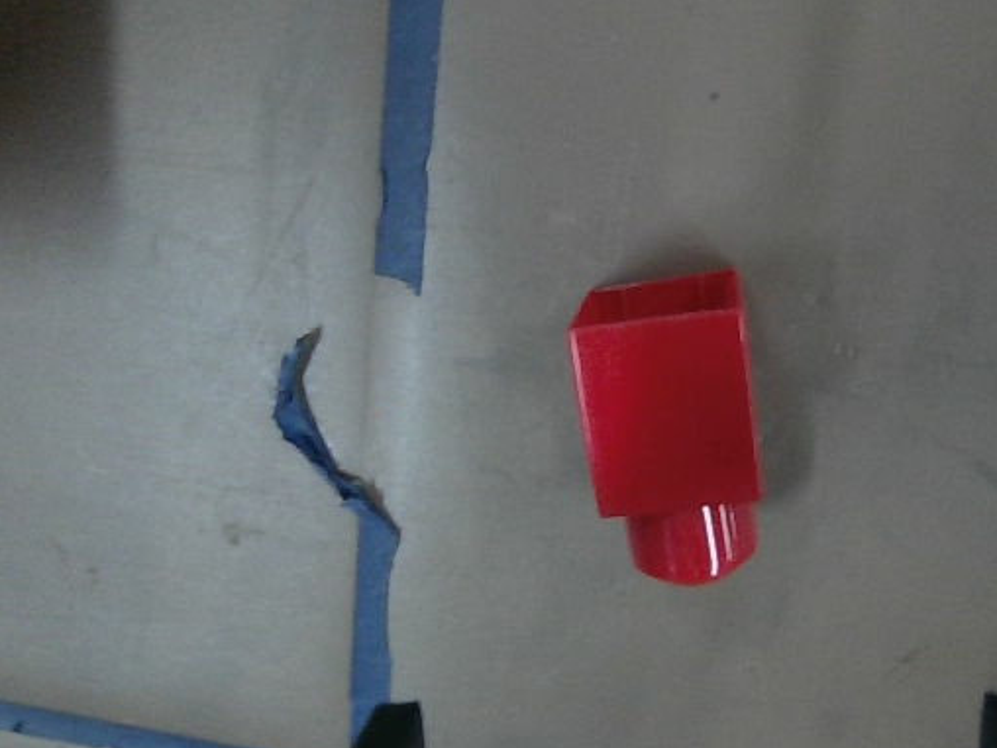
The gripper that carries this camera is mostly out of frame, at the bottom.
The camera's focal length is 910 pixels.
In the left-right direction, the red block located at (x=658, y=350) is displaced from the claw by 0.3 in to the left.
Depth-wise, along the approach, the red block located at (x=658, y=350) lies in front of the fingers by 0.2 in.
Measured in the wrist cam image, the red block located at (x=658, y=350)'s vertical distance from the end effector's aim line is 2.5 in up.
